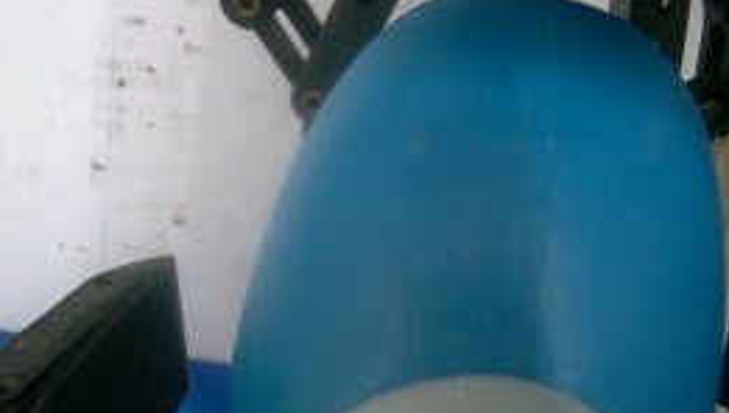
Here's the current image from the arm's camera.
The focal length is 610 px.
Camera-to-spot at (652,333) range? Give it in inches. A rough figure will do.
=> It's about 3 inches away.
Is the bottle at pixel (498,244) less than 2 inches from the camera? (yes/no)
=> no
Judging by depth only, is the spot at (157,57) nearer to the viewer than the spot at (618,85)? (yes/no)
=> no
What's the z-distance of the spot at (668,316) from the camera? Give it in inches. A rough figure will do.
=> It's 3 inches away.
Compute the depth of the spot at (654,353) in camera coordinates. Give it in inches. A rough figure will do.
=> It's 3 inches away.
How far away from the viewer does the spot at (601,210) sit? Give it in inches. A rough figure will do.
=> 3 inches, roughly.
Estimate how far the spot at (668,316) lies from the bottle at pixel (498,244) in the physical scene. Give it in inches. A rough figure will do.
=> Around 1 inch.
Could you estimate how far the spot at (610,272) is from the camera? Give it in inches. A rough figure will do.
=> Somewhere near 3 inches.
